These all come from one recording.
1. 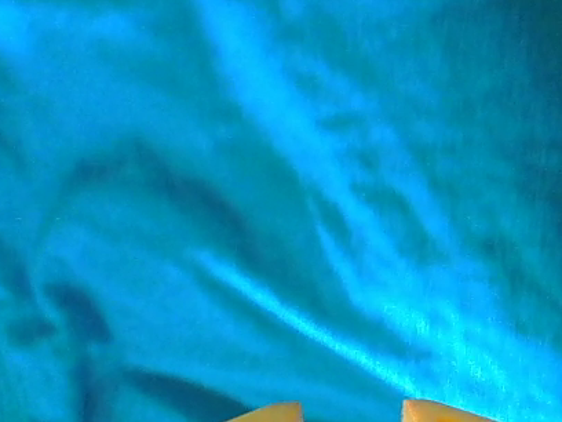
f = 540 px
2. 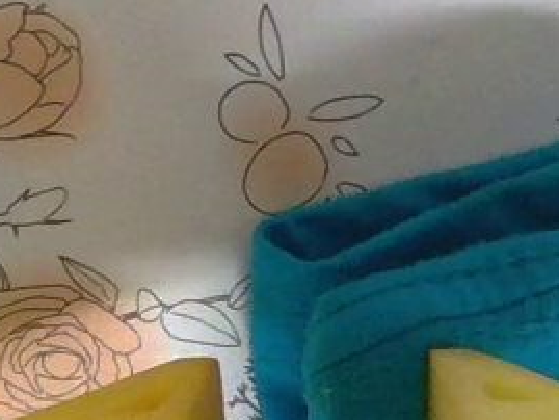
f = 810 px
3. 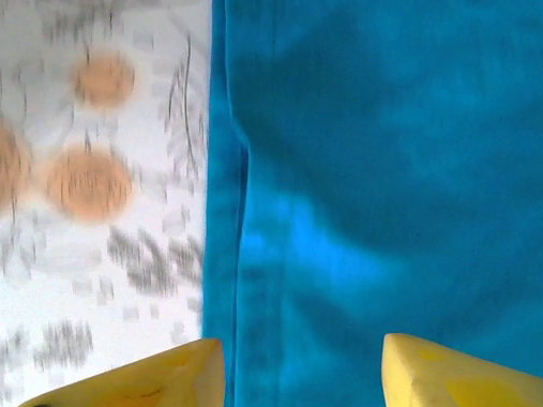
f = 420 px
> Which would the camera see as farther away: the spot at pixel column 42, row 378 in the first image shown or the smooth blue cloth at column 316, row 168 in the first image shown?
The spot at pixel column 42, row 378 in the first image shown.
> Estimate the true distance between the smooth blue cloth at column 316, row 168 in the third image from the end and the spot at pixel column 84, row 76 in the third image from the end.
5.5 cm.
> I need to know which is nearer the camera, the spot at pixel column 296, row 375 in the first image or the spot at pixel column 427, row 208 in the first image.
The spot at pixel column 427, row 208 in the first image.
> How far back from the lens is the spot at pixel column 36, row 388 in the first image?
16.9 cm.
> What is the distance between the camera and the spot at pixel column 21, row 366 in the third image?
16.7 cm.
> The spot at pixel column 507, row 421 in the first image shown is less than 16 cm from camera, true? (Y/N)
Y.
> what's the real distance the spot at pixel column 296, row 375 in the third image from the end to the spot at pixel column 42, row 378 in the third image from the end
8.0 cm.
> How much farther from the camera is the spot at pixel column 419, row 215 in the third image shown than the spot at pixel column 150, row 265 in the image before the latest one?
8.0 cm.
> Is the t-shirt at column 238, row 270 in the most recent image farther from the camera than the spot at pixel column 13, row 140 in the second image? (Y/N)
Y.
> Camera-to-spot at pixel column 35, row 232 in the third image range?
16.0 cm.
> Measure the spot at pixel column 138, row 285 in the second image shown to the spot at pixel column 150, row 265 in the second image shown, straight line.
0.3 cm.
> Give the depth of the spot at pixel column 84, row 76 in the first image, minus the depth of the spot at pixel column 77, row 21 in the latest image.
-2.8 cm.
